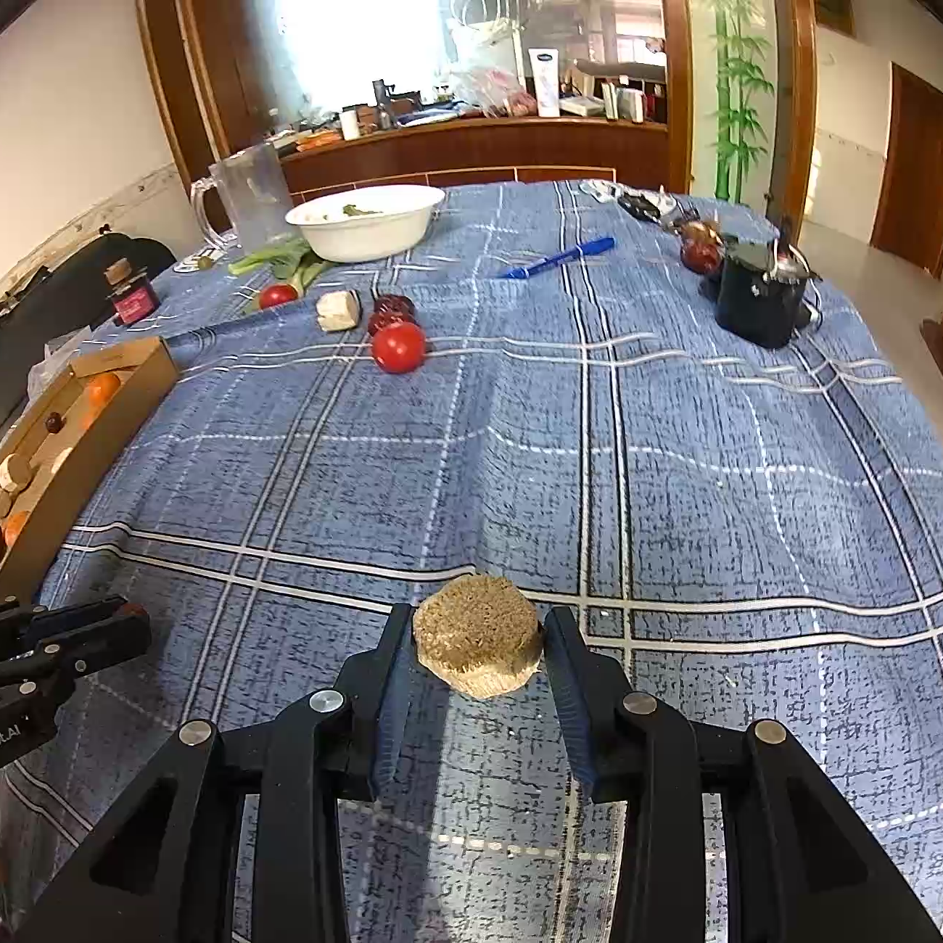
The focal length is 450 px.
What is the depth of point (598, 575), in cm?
15.6
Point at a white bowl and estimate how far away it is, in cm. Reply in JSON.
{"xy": [401, 217], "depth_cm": 32.0}
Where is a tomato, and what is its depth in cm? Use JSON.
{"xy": [397, 348], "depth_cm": 23.3}
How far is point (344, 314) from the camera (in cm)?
27.2
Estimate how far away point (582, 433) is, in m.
0.200
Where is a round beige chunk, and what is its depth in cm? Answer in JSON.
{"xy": [477, 633], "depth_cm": 10.6}
